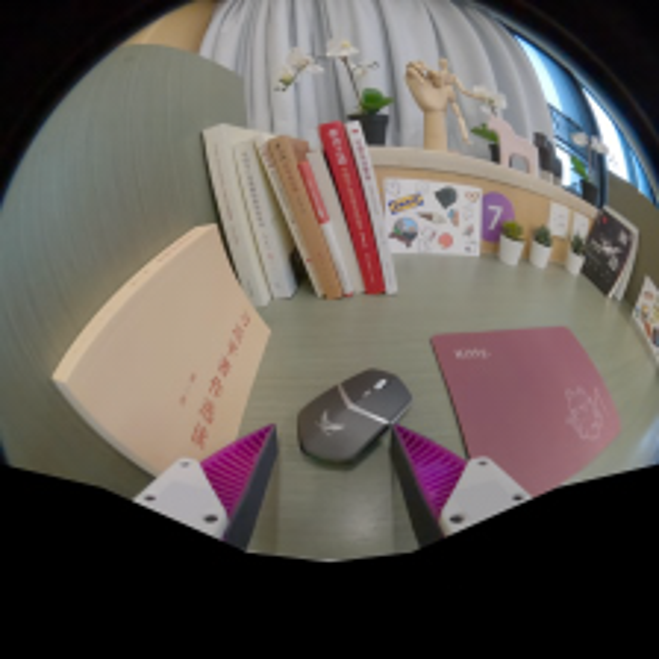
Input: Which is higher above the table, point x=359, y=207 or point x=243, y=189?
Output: Point x=243, y=189
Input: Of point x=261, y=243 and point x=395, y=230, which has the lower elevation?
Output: Point x=395, y=230
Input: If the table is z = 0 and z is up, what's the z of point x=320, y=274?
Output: 43 millimetres
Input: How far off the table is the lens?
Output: 200 millimetres
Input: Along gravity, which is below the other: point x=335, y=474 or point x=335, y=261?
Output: Point x=335, y=474
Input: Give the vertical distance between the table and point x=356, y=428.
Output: 26 millimetres
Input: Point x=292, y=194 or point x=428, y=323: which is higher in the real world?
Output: Point x=292, y=194
